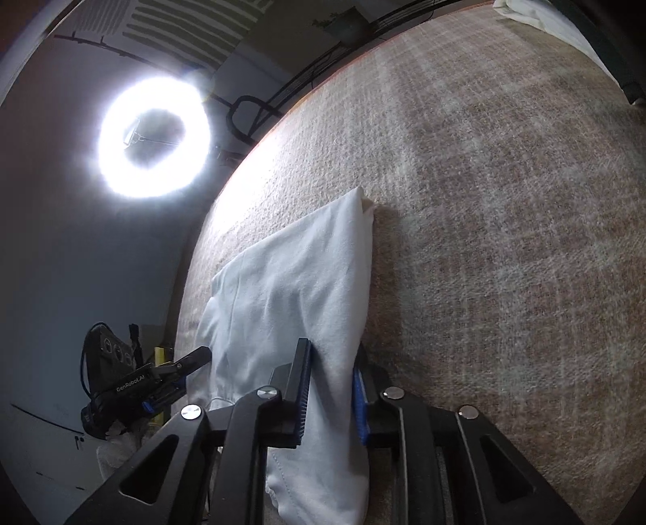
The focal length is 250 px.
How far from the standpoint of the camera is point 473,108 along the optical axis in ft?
0.324

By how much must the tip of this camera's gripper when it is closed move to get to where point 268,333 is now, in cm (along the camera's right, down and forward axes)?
(-3.6, -0.4, 1.8)

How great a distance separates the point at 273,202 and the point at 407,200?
156 millimetres

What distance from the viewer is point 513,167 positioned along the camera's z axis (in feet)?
0.259

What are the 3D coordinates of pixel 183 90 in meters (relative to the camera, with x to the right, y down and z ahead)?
(-0.302, -0.402, 0.344)

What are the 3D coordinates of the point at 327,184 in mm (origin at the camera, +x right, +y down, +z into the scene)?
(1, -70, 174)

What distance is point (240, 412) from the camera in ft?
0.210

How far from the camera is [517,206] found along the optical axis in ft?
0.249

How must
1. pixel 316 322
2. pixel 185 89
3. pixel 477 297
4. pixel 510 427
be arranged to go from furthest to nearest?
pixel 185 89
pixel 316 322
pixel 477 297
pixel 510 427

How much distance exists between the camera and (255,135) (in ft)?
3.073

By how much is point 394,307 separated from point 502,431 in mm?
70

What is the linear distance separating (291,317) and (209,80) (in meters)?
1.224

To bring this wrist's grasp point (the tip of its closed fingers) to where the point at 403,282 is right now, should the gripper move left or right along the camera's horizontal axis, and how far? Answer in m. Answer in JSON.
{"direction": "right", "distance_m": 0.034}

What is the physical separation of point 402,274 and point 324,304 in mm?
40

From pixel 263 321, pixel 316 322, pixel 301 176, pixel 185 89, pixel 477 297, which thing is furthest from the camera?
pixel 185 89

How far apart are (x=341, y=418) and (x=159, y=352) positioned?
804mm

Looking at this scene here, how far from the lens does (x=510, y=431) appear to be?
0.055m

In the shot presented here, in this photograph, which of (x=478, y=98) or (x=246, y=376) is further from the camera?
(x=246, y=376)

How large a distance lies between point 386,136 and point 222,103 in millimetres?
1104

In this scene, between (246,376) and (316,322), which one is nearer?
(316,322)

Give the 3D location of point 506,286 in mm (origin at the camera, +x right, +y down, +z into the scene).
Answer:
(66, 2, 74)

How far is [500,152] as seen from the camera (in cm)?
8.4

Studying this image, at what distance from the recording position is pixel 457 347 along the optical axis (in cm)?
8.1

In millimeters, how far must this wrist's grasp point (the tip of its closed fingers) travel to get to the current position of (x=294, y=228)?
85

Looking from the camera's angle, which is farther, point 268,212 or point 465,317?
point 268,212

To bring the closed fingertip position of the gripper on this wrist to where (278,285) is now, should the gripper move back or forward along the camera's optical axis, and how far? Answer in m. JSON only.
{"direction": "forward", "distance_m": 0.024}

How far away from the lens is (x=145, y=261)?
204.2 cm
